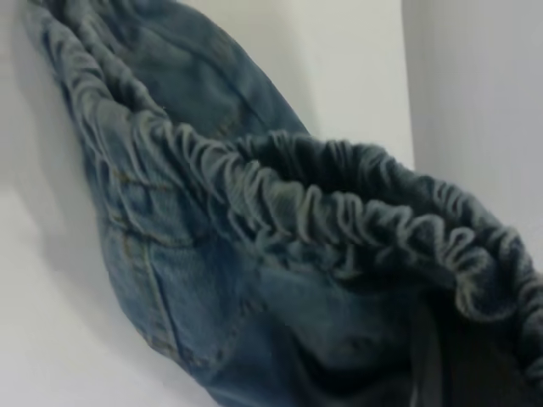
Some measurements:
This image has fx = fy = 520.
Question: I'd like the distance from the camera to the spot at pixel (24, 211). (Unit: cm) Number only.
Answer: 18.0

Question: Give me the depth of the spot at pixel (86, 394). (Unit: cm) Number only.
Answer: 21.3

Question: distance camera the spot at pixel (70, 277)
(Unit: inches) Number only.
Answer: 7.7

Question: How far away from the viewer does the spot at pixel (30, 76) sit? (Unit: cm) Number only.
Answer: 17.1

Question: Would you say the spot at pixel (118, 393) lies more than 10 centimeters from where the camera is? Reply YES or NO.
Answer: YES

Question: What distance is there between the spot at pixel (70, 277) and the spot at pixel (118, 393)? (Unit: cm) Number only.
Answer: 6.0

